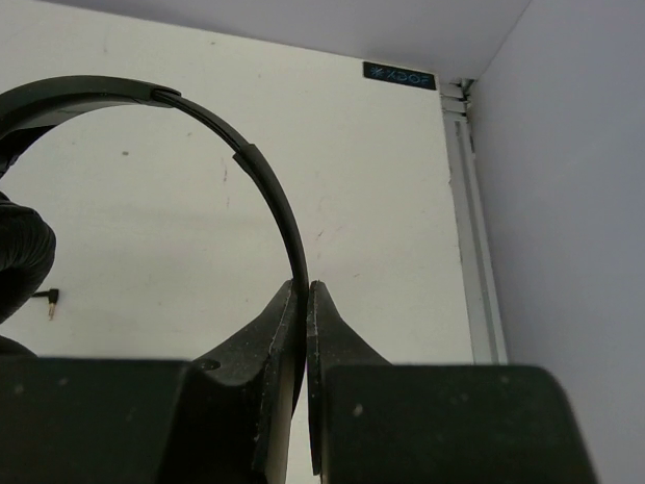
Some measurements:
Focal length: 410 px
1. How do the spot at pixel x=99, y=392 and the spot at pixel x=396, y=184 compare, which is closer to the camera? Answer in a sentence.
The spot at pixel x=99, y=392 and the spot at pixel x=396, y=184 differ in depth, and the closer of them is the spot at pixel x=99, y=392.
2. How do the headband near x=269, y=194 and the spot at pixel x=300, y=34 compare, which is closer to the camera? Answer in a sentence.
The headband near x=269, y=194 and the spot at pixel x=300, y=34 differ in depth, and the closer of them is the headband near x=269, y=194.
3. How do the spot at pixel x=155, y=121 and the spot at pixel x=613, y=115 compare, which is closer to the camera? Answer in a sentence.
The spot at pixel x=155, y=121 and the spot at pixel x=613, y=115 differ in depth, and the closer of them is the spot at pixel x=613, y=115.
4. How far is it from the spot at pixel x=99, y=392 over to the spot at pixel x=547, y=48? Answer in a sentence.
Going straight from the spot at pixel x=99, y=392 to the spot at pixel x=547, y=48 covers 23 inches.
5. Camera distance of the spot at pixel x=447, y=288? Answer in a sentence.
The distance from the camera to the spot at pixel x=447, y=288 is 18 inches.
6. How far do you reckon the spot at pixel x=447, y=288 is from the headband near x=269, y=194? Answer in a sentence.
Between the spot at pixel x=447, y=288 and the headband near x=269, y=194, the distance is 14 inches.
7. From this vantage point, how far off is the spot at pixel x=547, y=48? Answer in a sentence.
From the lens, the spot at pixel x=547, y=48 is about 19 inches away.
